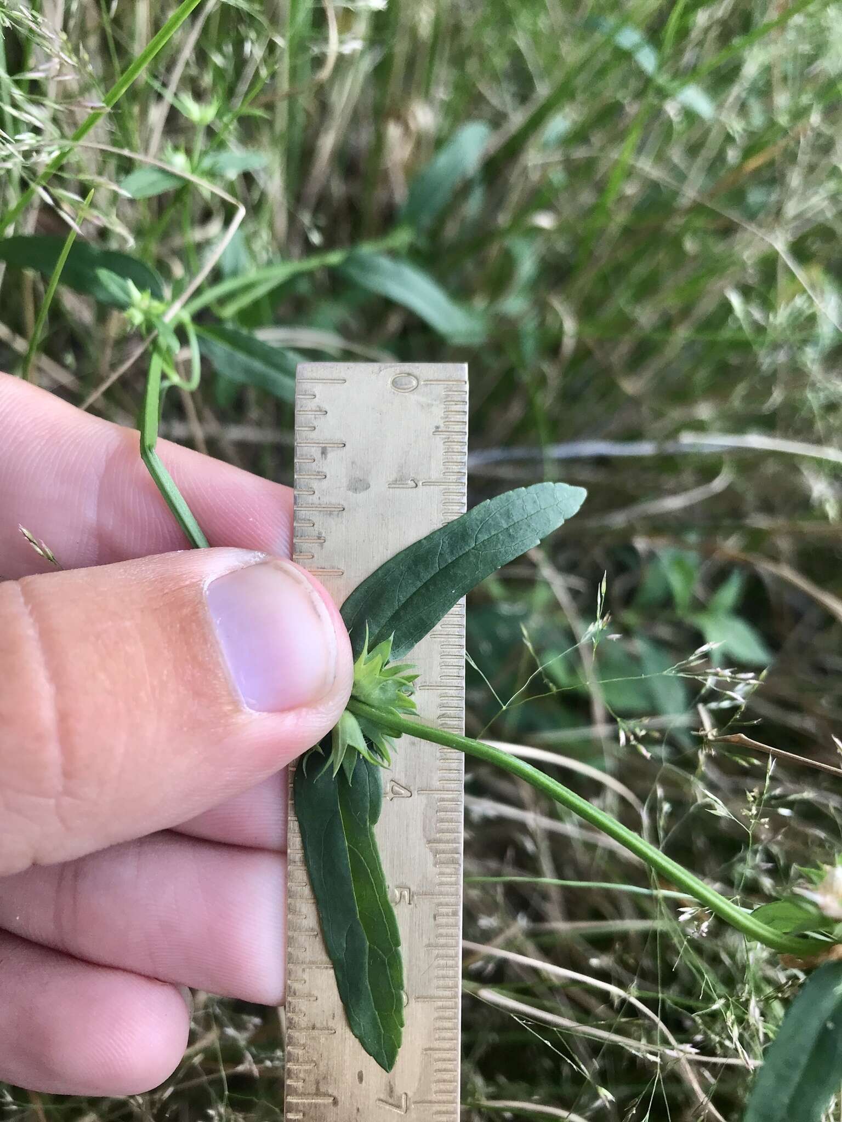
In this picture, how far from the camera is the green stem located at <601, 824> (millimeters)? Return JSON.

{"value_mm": 98}

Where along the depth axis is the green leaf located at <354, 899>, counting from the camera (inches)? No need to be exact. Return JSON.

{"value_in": 4}

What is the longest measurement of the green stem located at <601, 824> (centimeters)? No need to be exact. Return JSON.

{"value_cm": 5}

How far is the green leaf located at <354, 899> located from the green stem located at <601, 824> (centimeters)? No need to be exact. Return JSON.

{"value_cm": 3}

